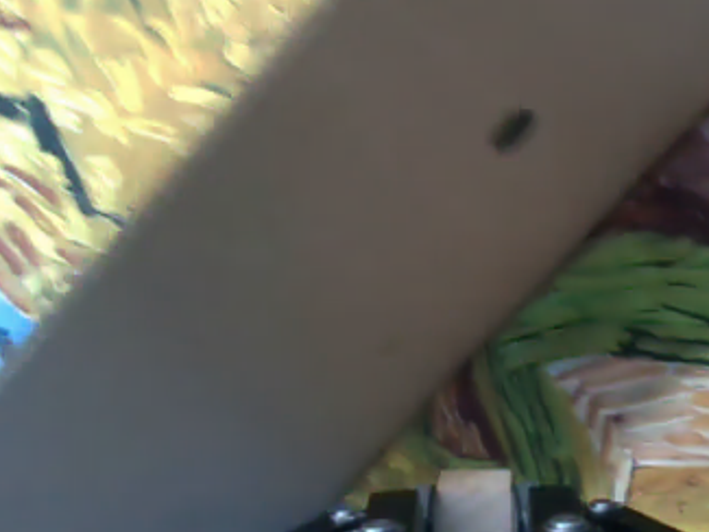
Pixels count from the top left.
<question>I want to know how far the spot at pixel (269,426) is from the camera. Tell me briefly.</question>
<answer>Approximately 43.0 cm.</answer>
<question>Does the spot at pixel (596,363) lie farther from the camera than the spot at pixel (454,243)? Answer yes or no.</question>
<answer>yes</answer>
<question>The spot at pixel (203,404) and the spot at pixel (86,369): which one is nearer to the camera? Answer in a sentence.</question>
<answer>The spot at pixel (86,369) sits closer.</answer>
<question>Is the spot at pixel (247,522) more than 30 cm from where the picture was taken? Answer yes or no.</question>
<answer>yes</answer>
<question>How far is the spot at pixel (223,46) from me, looking through this camera? Tell me briefly.</question>
<answer>Approximately 53.7 cm.</answer>
